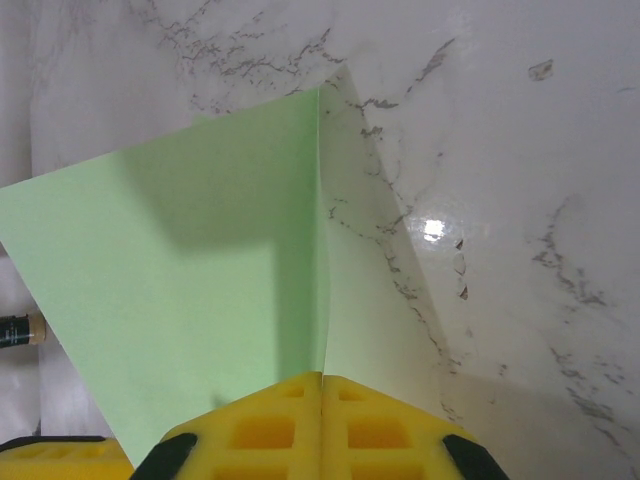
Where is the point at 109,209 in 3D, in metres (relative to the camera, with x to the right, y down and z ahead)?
(-0.064, -0.010, 0.119)

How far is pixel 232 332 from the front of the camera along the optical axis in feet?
0.410

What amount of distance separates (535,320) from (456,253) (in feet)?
0.065

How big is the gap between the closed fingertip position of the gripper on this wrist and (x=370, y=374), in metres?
0.016

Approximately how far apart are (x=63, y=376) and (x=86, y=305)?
36.4cm

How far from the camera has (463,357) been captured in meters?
0.084

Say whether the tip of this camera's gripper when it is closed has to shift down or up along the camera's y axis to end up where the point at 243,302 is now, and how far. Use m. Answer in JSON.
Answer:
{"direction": "up", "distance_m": 0.018}

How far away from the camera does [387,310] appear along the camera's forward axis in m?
0.098

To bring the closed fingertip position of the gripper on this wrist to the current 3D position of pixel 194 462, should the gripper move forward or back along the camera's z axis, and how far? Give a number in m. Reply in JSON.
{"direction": "back", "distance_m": 0.037}

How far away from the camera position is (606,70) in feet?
0.209

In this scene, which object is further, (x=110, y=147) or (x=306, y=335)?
(x=110, y=147)

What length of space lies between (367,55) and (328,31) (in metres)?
0.018

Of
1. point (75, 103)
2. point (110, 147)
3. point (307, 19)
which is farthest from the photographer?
point (75, 103)

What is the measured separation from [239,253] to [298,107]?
0.152 feet

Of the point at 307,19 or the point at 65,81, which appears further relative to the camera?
the point at 65,81

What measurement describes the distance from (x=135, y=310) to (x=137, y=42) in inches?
6.34

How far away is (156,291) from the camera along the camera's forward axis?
124 millimetres

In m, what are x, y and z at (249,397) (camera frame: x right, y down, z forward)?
(-0.014, 0.030, 0.077)

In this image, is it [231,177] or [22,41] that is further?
[22,41]

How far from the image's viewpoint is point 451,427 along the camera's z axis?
0.217 feet

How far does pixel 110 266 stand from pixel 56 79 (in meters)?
0.338

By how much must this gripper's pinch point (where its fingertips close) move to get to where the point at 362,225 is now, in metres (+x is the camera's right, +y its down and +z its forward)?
(0.011, -0.041, 0.010)

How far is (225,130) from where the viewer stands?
11.4 cm

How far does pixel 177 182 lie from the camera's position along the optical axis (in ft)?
0.381

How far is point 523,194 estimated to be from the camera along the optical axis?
0.074 meters

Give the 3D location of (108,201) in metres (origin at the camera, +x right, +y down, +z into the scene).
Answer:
(-0.064, -0.013, 0.118)

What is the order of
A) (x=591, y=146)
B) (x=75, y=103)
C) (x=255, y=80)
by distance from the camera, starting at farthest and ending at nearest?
(x=75, y=103)
(x=255, y=80)
(x=591, y=146)
